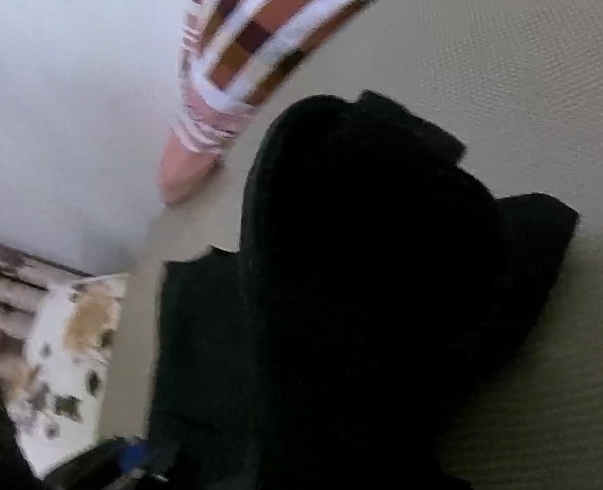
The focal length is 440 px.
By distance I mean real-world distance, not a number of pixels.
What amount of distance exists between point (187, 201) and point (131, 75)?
0.267 metres

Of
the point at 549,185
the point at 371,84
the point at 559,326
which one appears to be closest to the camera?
the point at 559,326

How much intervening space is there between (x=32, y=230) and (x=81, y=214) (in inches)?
8.28

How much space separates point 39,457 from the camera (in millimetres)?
749

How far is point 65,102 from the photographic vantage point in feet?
2.376

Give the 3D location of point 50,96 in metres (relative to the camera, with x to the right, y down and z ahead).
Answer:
(-0.480, -0.308, 0.709)

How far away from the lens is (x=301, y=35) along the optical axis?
390 millimetres

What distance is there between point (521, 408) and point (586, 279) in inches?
1.72

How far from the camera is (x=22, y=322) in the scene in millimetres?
1091

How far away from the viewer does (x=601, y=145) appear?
120mm

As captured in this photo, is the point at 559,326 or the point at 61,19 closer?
the point at 559,326

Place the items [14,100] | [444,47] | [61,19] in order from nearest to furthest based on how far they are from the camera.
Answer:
[444,47]
[61,19]
[14,100]

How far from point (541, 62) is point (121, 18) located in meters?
0.645

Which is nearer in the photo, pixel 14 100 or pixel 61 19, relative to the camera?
pixel 61 19

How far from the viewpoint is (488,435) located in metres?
0.115

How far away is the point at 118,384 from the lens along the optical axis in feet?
2.175

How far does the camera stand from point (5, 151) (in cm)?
81.8

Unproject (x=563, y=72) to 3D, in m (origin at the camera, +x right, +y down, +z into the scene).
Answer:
(0.102, -0.076, 0.145)

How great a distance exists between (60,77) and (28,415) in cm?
72.6

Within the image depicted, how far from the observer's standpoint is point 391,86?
25.7 cm

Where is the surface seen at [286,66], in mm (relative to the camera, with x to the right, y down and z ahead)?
(-18, -184, 419)

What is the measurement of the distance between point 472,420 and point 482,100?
139mm

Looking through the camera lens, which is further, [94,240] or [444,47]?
[94,240]
